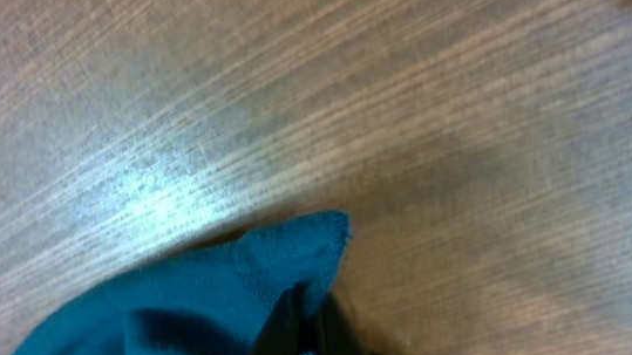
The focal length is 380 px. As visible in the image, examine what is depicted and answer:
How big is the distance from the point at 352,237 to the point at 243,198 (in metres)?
0.04

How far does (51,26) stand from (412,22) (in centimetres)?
13.3

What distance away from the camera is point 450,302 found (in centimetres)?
12.8

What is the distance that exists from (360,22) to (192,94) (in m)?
0.06

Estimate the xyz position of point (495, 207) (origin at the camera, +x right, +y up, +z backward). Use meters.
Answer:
(0.056, -0.009, -0.118)

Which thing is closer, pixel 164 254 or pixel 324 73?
pixel 324 73

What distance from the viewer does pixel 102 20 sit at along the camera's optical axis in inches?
5.34

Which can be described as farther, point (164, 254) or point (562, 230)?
point (164, 254)

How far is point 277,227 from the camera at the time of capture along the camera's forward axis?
135mm

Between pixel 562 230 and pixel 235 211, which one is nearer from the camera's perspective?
pixel 562 230

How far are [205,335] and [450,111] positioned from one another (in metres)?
0.12

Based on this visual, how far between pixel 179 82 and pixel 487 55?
0.331 ft

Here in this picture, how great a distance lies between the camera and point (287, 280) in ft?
0.44

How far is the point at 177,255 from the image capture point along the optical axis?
15.0cm

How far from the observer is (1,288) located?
180 millimetres

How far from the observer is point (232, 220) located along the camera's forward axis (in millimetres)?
141

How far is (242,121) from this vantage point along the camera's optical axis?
131 mm

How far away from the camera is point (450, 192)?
12.0 cm

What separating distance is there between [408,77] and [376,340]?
92 millimetres

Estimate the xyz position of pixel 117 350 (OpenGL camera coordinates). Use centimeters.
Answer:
(-8.6, -7.6, -16.6)

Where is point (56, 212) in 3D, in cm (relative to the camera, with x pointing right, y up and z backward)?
(-11.1, -1.5, -16.1)
